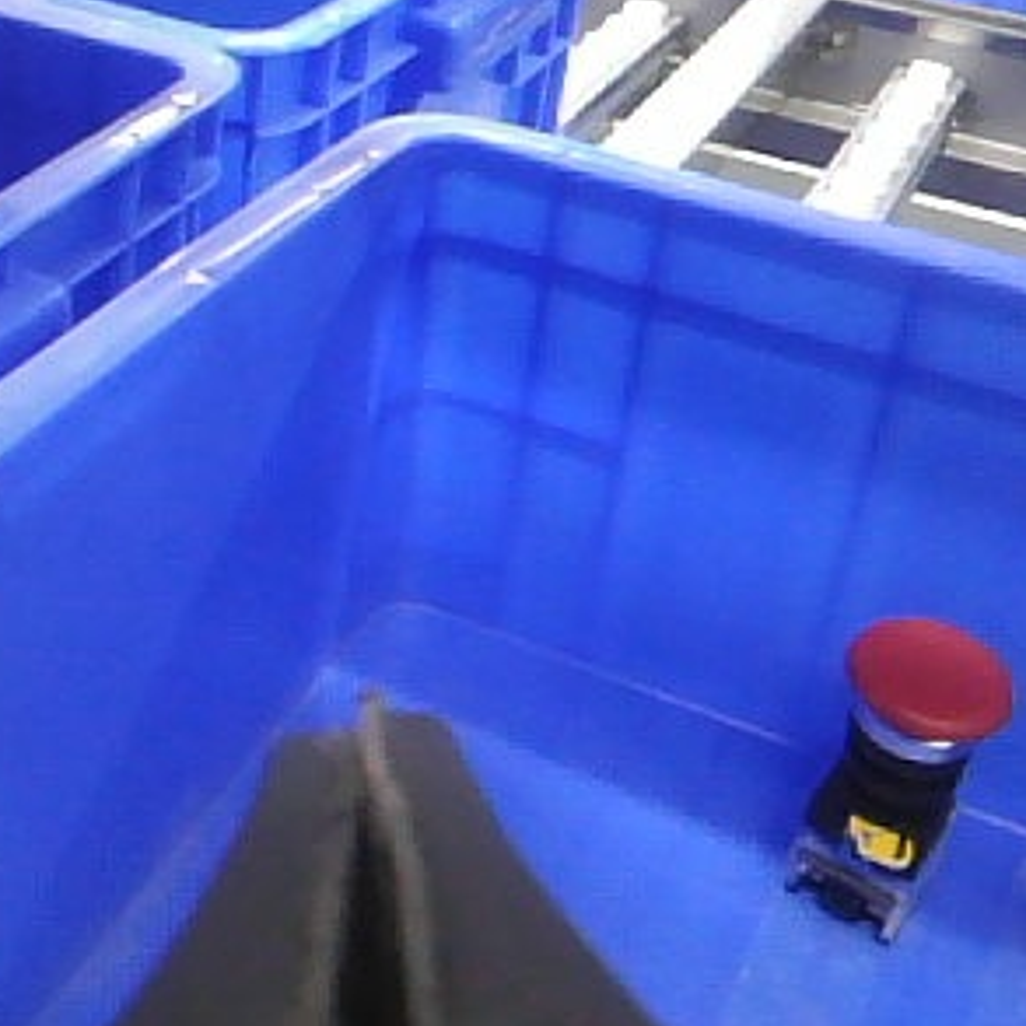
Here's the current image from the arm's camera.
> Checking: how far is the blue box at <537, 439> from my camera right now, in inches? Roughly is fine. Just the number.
18
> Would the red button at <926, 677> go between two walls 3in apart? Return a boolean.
true
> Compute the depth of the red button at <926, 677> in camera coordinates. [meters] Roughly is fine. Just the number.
0.39
